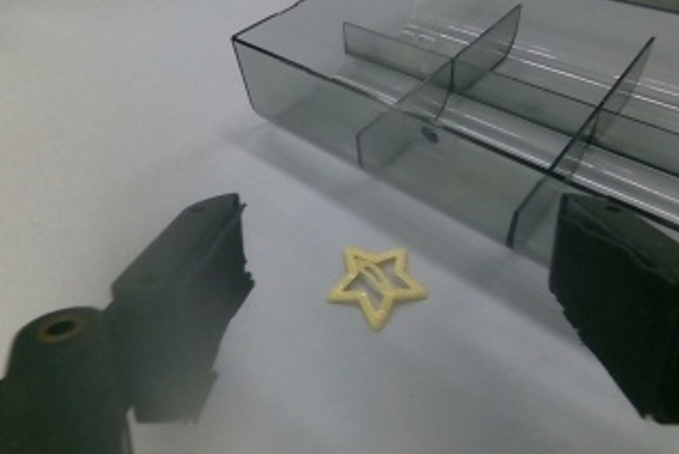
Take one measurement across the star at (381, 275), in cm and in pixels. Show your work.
Actual span ≈ 2.5 cm
Edge pixels: (343, 303), (407, 258)
Span in the image = √((407 − 343)² + (303 − 258)²) = 78 px
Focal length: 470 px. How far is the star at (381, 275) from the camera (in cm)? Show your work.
Distance = focal length × actual span / span in the image = 470 × 2.5 / 78 = 15.1 cm
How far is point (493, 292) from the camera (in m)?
0.144
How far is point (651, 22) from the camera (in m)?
0.192
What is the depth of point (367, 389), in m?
0.127
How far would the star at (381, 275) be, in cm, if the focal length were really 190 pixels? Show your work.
Distance = focal length × actual span / span in the image = 190 × 2.5 / 78 = 6.1 cm
